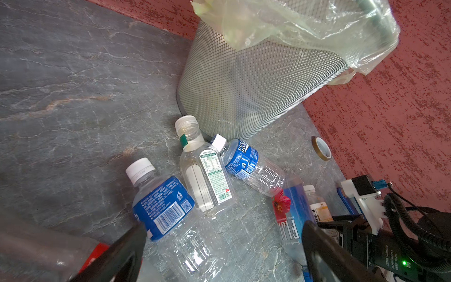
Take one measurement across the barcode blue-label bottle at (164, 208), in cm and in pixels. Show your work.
Physical span ≈ 4.5 cm
Opposite edges: (151, 192), (176, 224)
Span in the image = sqrt((176 - 151)^2 + (224 - 192)^2) = 41 px
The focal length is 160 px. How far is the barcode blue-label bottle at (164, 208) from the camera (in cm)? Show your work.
Depth = focal length * physical span / span in the image = 160 * 4.5 / 41 = 17.6 cm
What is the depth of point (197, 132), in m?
0.28
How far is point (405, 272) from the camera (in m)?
0.23
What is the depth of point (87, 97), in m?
0.25
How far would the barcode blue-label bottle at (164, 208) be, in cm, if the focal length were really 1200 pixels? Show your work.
Depth = focal length * physical span / span in the image = 1200 * 4.5 / 41 = 131.7 cm
